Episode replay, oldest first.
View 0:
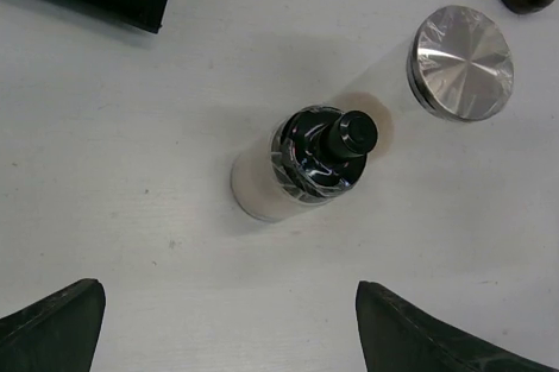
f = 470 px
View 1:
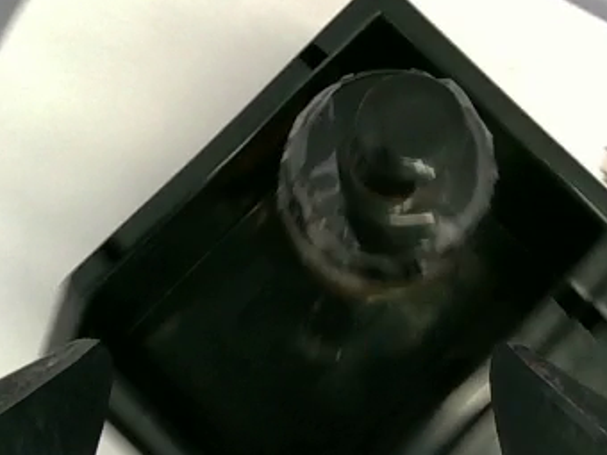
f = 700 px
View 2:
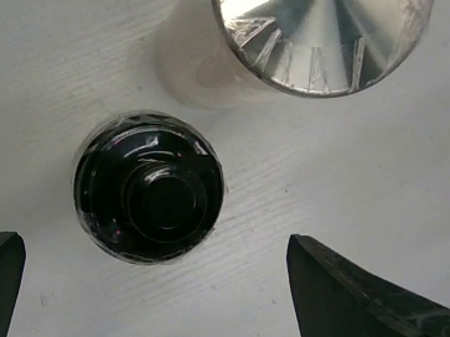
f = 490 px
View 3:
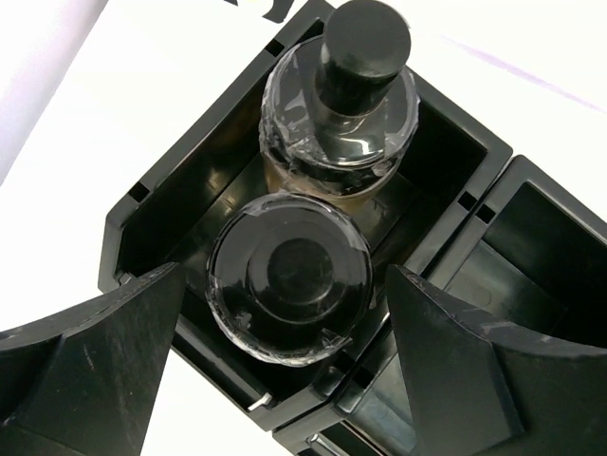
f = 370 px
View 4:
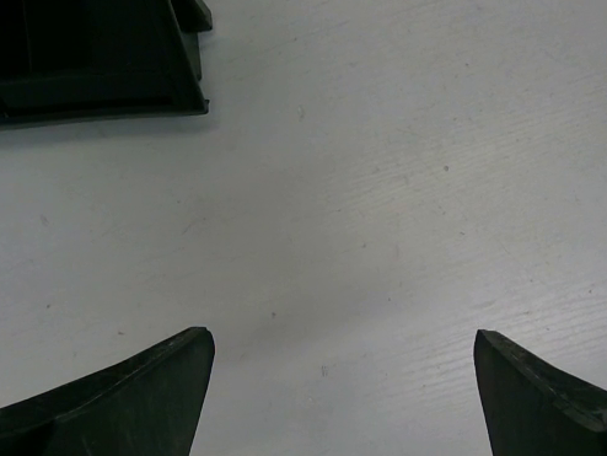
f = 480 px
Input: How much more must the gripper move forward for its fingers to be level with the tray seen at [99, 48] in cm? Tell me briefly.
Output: Roughly 19.8 cm ahead of the tips.
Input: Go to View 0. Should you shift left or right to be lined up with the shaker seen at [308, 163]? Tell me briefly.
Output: Right!
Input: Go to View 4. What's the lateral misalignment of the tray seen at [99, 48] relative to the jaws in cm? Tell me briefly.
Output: About 14.6 cm left, I think.
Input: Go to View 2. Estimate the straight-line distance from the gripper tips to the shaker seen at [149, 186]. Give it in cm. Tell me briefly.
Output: 1.8 cm, roughly.
